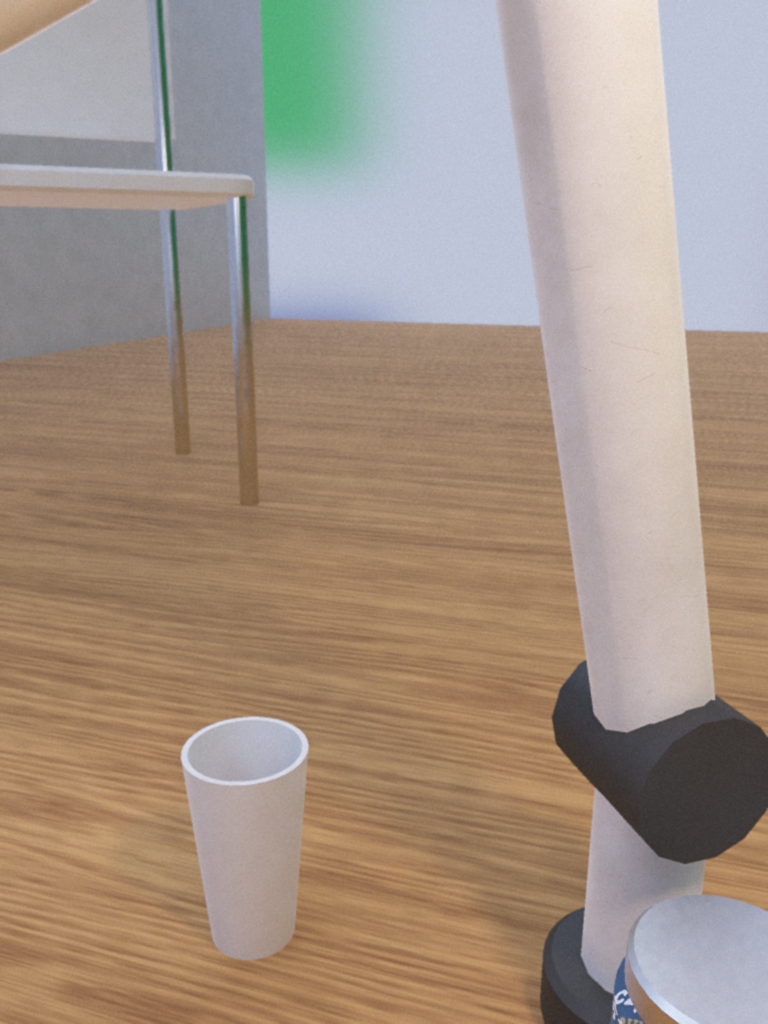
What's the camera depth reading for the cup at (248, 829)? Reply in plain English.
From the lens, the cup at (248, 829) is about 43.7 cm away.
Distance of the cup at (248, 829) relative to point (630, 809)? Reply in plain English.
The estimated distance from the cup at (248, 829) to point (630, 809) is 18.9 cm.
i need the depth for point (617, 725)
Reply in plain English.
From the viewpoint of this photo, point (617, 725) is 36.7 cm away.
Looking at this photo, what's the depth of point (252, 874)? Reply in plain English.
Point (252, 874) appears at a camera distance of 44.7 cm.
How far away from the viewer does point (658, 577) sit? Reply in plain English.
Looking through the camera, point (658, 577) is about 33.4 cm away.
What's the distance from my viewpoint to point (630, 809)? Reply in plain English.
Along the camera's viewing axis, point (630, 809) is 35.5 cm out.
